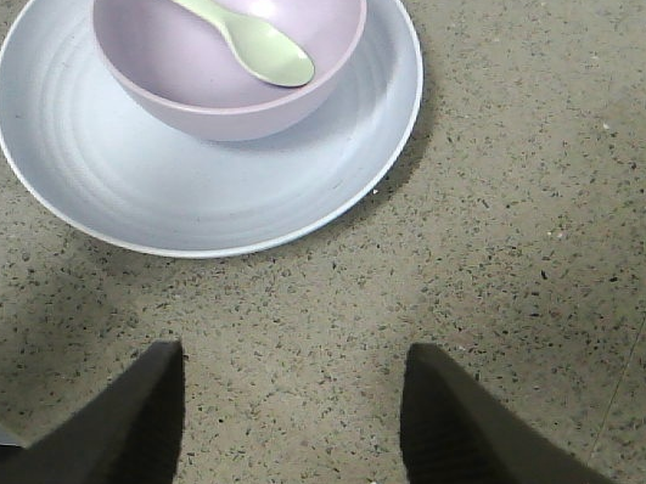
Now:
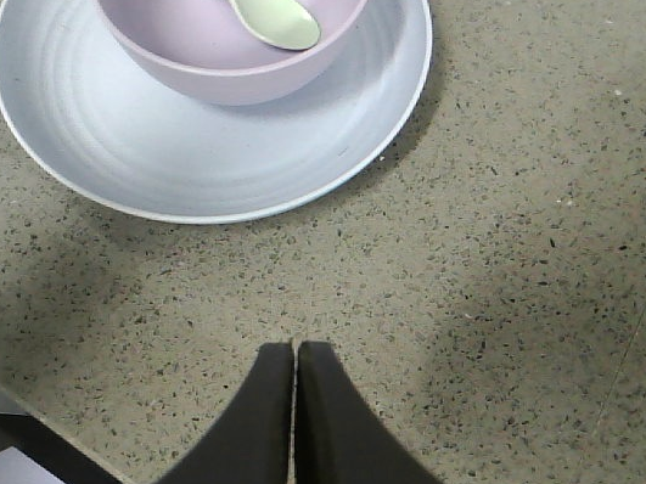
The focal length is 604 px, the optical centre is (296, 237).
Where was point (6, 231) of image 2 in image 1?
[4, 266]
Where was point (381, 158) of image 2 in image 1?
[374, 191]
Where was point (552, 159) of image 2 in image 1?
[542, 192]
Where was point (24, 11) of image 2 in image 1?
[26, 50]
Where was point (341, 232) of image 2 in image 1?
[335, 265]
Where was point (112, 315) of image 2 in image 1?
[108, 349]
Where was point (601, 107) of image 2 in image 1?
[590, 141]
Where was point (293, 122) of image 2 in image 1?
[288, 156]
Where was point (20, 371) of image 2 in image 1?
[15, 406]
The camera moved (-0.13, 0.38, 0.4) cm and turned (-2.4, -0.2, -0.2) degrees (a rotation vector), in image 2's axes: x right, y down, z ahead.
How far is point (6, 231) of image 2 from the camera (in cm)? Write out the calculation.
Same point in image 1: (4, 266)
Lens distortion: small
Corrected for the turn = (4, 266) rotated by (2.4, 0.2, 0.2) degrees = (7, 240)
Shift in y = 240 - 231 = 9 px, too small to triangulate
Depth by eye: about 29.4 cm
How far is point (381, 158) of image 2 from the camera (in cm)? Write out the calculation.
Same point in image 1: (374, 191)
Lens distortion: small
Corrected for the turn = (374, 191) rotated by (2.4, 0.2, 0.2) degrees = (377, 166)
Shift in y = 166 - 158 = 8 px, too small to triangulate
Depth by eye: about 30.6 cm
